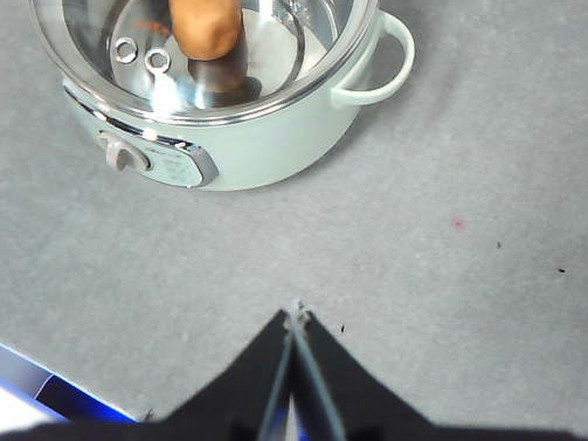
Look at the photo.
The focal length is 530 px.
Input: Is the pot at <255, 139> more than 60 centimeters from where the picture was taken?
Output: no
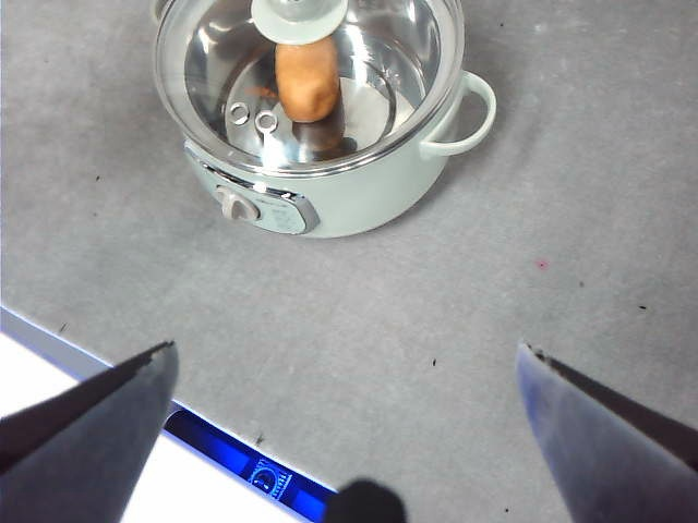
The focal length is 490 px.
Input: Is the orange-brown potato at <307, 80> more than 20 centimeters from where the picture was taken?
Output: yes
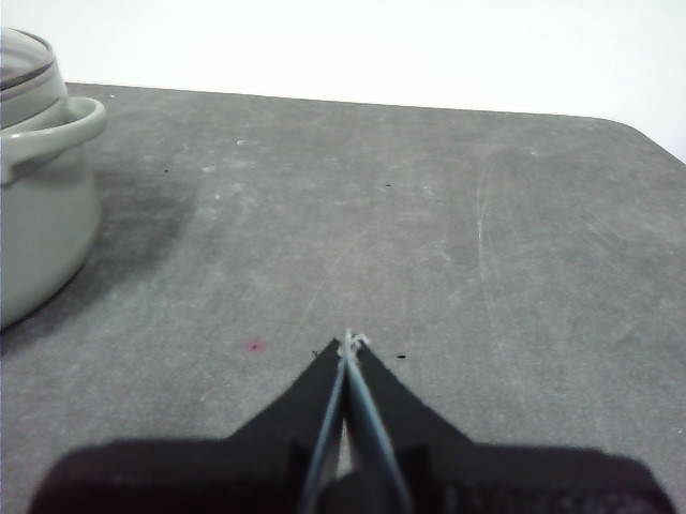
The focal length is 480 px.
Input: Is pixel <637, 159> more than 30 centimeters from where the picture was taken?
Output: yes
